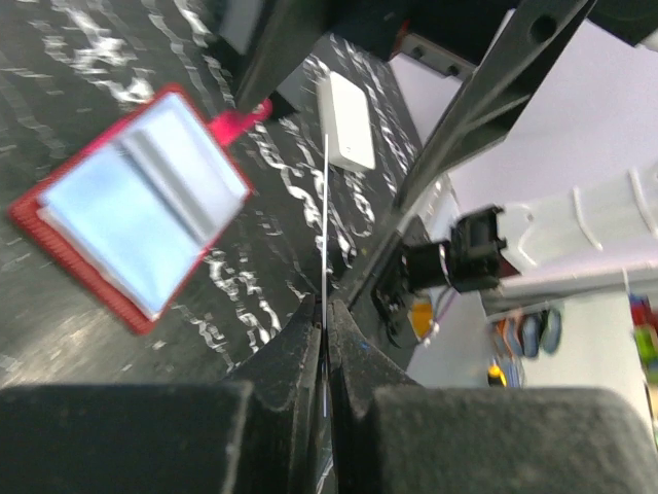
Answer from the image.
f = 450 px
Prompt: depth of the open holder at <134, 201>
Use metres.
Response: Close to 0.282 m.

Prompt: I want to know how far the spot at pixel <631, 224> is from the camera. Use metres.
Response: The camera is 0.419 m from the spot at pixel <631, 224>.

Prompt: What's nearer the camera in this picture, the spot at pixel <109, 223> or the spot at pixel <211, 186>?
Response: The spot at pixel <109, 223> is in front.

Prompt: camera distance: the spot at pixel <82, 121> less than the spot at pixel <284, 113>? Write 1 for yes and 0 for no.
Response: 1

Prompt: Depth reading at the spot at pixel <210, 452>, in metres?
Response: 0.031 m, roughly.

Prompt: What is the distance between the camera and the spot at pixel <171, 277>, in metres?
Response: The camera is 0.294 m from the spot at pixel <171, 277>.

